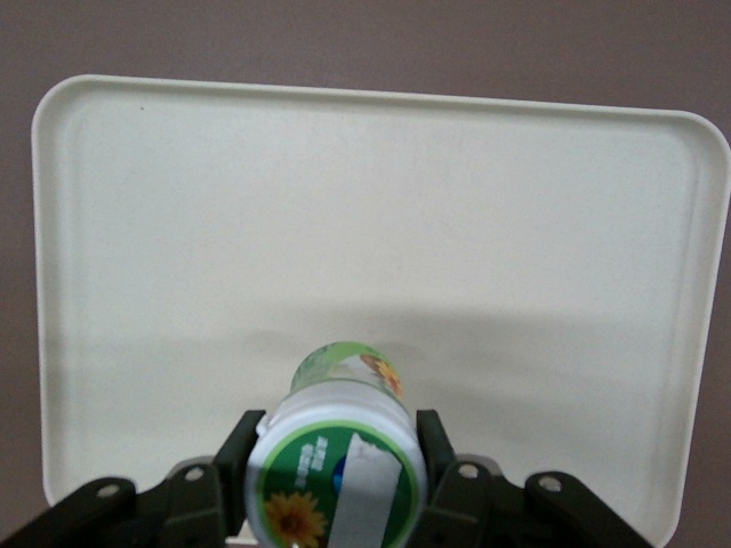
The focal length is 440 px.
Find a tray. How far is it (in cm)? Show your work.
Pixel: (521, 250)
Opposite edges: (38, 283), (705, 331)
Size in the image = √((705 − 38)² + (331 − 283)²) = 669 px
Physical size ≈ 39.6 cm
Distance from the camera = focal length × physical size ÷ size in the image = 440 × 39.6 ÷ 669 = 26.0 cm
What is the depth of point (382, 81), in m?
0.25
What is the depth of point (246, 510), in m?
0.12
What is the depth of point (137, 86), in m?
0.25
